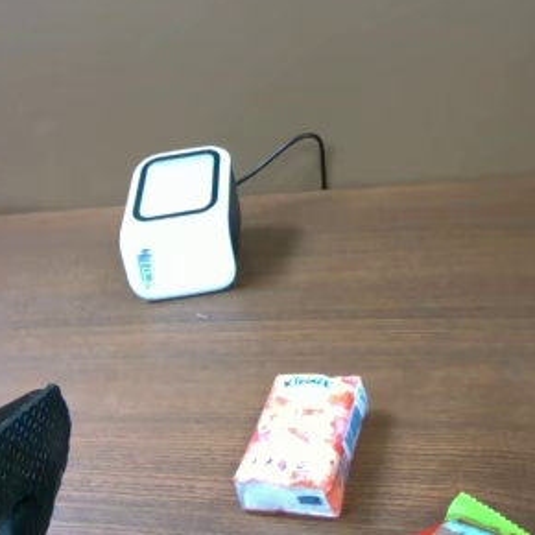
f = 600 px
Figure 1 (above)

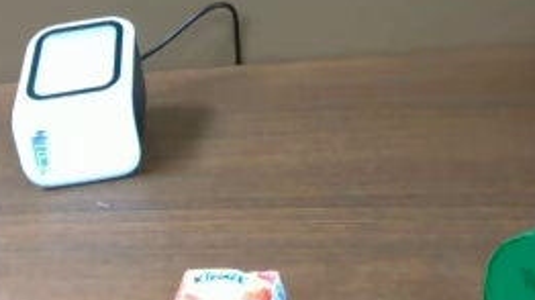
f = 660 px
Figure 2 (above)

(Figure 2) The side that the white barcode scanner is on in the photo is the left.
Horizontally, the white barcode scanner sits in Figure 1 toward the left.
